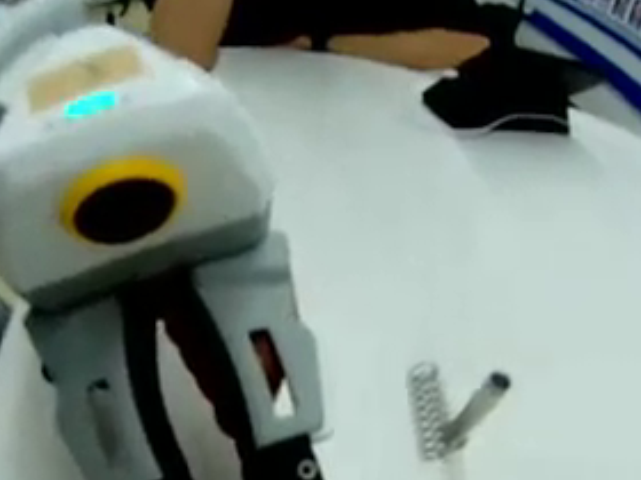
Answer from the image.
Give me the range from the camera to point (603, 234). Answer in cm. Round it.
43 centimetres

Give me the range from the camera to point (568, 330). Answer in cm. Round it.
31 centimetres

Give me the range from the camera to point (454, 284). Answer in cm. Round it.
33 centimetres

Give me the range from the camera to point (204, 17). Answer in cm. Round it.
51 centimetres

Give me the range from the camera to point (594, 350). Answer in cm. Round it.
31 centimetres

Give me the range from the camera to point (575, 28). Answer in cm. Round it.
292 centimetres

